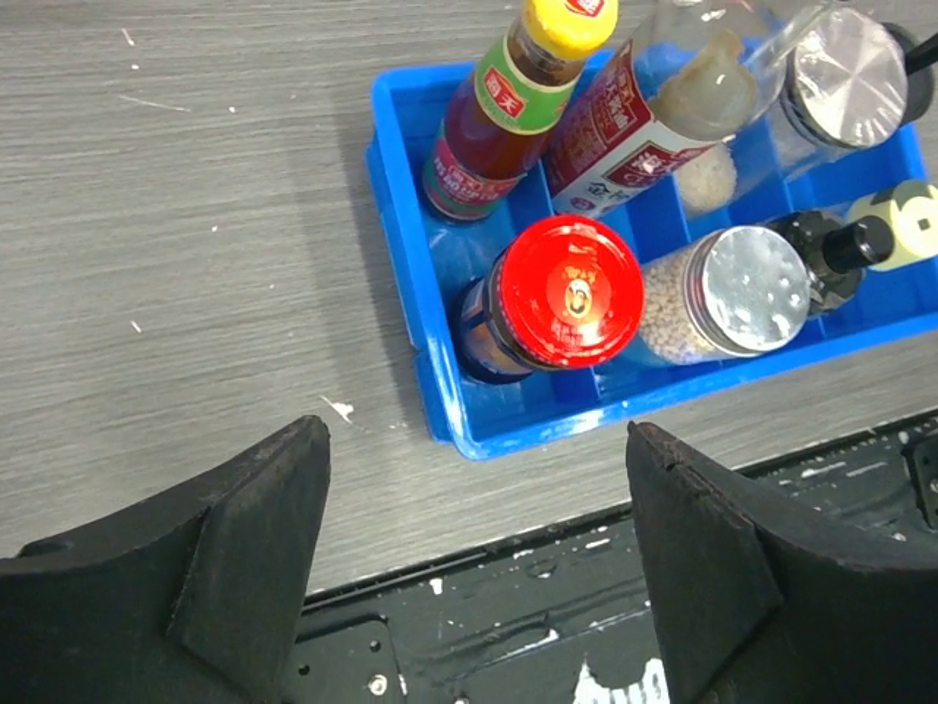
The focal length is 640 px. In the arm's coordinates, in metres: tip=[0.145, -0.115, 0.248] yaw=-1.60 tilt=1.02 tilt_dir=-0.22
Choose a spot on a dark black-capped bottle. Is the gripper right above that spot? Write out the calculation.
Dark black-capped bottle: at (837, 248)
Spot straight below the gripper: (363, 432)
Error right in the picture ≈ 0.218 m
Error up in the picture ≈ 0.092 m
Picture right, in the arm's axes = (cos(yaw), sin(yaw)) = (cos(-1.60), sin(-1.60)) = (-0.029, -1.000)
Picture up, in the arm's axes = (-sin(yaw), cos(yaw)) = (1.000, -0.029)
Move = error right × picture right + error up × picture up = 0.218 × (-0.029, -1.000) + 0.092 × (1.000, -0.029) = (0.086, -0.221) m
Goal = tip + move = (0.145, -0.115) + (0.086, -0.221) = (0.231, -0.336) m
Length of the move = √(0.086² + (-0.221)²) = 0.237 m
Lined up (within 0.02 m)? 0.237 ≥ 0.02, so no
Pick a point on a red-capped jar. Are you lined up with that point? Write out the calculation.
Red-capped jar: at (548, 319)
Spot straight below the gripper: (363, 432)
Error right in the picture ≈ 0.059 m
Error up in the picture ≈ 0.047 m
Picture right, in the arm's axes = (cos(yaw), sin(yaw)) = (cos(-1.60), sin(-1.60)) = (-0.029, -1.000)
Picture up, in the arm's axes = (-sin(yaw), cos(yaw)) = (1.000, -0.029)
Move = error right × picture right + error up × picture up = 0.059 × (-0.029, -1.000) + 0.047 × (1.000, -0.029) = (0.045, -0.060) m
Goal = tip + move = (0.145, -0.115) + (0.045, -0.060) = (0.190, -0.175) m
Length of the move = √(0.045² + (-0.060)²) = 0.075 m
Lined up (within 0.02 m)? 0.075 ≥ 0.02, so no
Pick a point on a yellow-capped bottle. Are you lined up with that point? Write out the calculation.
Yellow-capped bottle: at (510, 101)
Spot straight below the gripper: (363, 432)
Error right in the picture ≈ 0.039 m
Error up in the picture ≈ 0.134 m
Picture right, in the arm's axes = (cos(yaw), sin(yaw)) = (cos(-1.60), sin(-1.60)) = (-0.029, -1.000)
Picture up, in the arm's axes = (-sin(yaw), cos(yaw)) = (1.000, -0.029)
Move = error right × picture right + error up × picture up = 0.039 × (-0.029, -1.000) + 0.134 × (1.000, -0.029) = (0.133, -0.043) m
Goal = tip + move = (0.145, -0.115) + (0.133, -0.043) = (0.278, -0.158) m
Length of the move = √(0.133² + (-0.043)²) = 0.140 m
Lined up (within 0.02 m)? 0.140 ≥ 0.02, so no
